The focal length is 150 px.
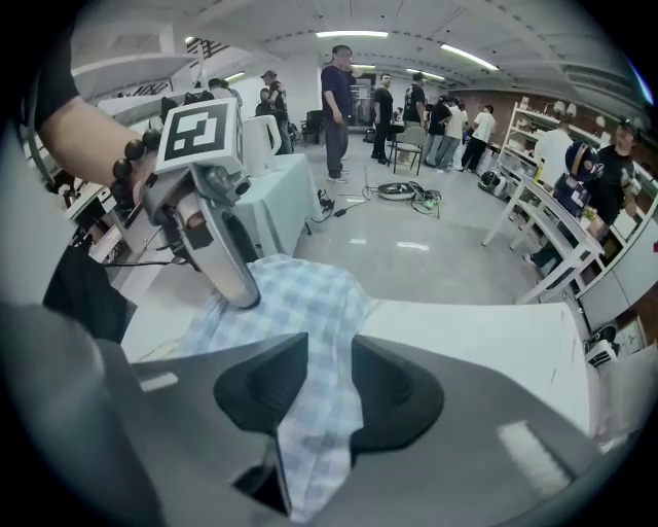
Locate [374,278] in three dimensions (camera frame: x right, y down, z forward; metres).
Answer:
(0.289, 0.138, 1.050)

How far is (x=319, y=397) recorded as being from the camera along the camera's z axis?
3.82 inches

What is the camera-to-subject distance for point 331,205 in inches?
62.57

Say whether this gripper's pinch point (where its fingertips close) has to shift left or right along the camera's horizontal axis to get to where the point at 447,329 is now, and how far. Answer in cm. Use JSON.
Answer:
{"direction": "right", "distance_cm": 11.6}

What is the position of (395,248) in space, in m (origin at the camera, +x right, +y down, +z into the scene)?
(0.510, -0.081, 1.221)

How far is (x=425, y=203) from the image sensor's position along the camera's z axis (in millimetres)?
1634

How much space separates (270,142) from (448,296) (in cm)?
140.1

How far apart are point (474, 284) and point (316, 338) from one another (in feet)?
4.601

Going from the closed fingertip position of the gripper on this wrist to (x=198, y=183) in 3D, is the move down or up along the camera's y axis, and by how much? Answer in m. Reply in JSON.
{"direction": "up", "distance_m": 0.110}

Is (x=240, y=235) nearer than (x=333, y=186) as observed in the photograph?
Yes

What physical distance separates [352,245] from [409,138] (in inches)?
82.71

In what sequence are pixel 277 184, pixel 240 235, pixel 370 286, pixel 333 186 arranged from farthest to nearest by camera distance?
1. pixel 333 186
2. pixel 370 286
3. pixel 277 184
4. pixel 240 235

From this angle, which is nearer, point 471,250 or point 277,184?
point 277,184

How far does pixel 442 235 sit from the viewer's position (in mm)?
1319

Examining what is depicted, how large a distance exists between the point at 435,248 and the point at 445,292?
435mm

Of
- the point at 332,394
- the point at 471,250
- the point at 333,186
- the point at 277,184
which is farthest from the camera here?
the point at 333,186

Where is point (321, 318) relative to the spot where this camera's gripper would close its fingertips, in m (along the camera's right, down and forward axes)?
(-0.004, 0.001, 0.026)

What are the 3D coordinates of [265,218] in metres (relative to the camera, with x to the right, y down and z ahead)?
(-0.246, -0.146, 0.532)

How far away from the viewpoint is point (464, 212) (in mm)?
1588

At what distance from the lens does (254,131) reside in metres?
0.512

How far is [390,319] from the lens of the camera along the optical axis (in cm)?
13.2

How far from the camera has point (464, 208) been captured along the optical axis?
165.0 centimetres

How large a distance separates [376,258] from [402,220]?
23.75 inches

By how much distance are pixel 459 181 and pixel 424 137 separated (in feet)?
3.860

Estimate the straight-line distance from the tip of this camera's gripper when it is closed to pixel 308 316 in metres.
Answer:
0.030

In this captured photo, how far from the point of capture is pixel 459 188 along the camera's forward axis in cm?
204.8

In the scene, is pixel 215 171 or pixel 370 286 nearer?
pixel 215 171
